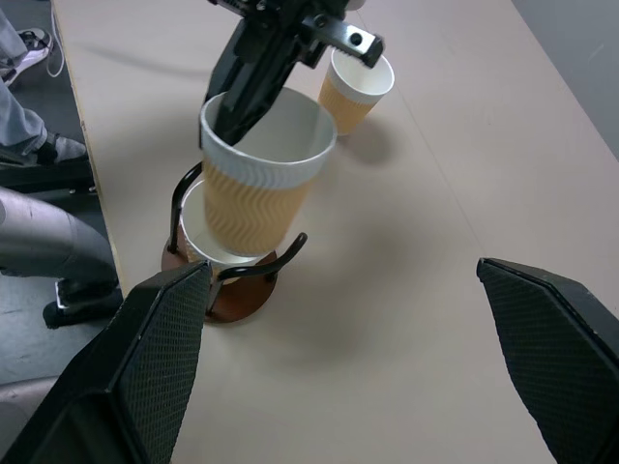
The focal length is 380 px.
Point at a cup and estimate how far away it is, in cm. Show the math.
Position in the image: (340, 94)
Opposite edges: (323, 84), (378, 100)
Apparent size = √((378 − 323)² + (100 − 84)²) = 57 px
Actual size ≈ 6.2 cm
Distance from the camera = focal length × actual size ÷ apparent size = 380 × 6.2 ÷ 57 = 41.3 cm
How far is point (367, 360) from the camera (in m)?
0.374
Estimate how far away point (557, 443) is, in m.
0.072
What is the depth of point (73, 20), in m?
0.411
